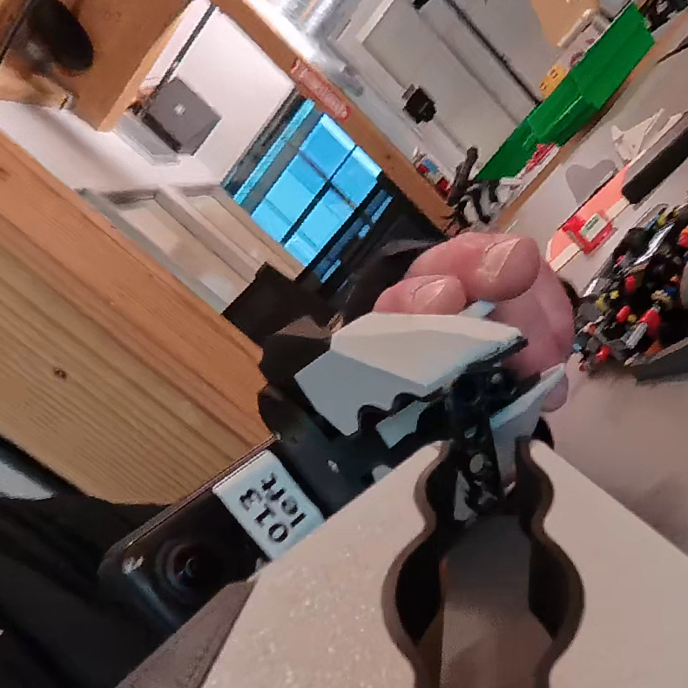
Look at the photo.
The surface at (614, 639) lies at roughly 7.4cm from the camera.
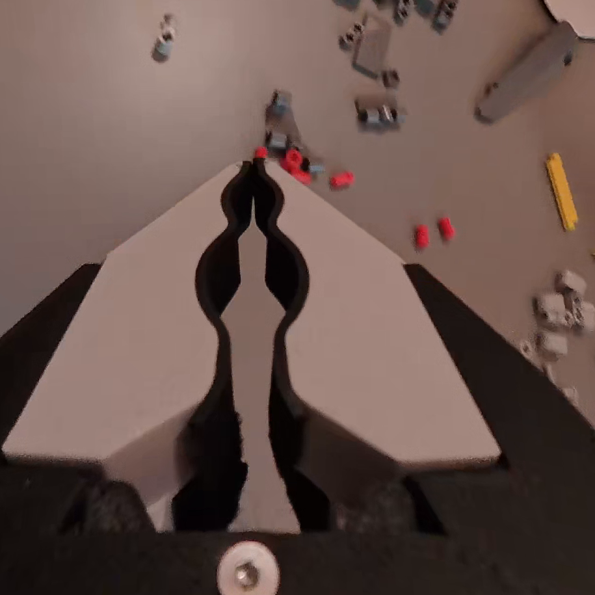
The surface at (309, 316) lies at roughly 8.6cm from the camera.
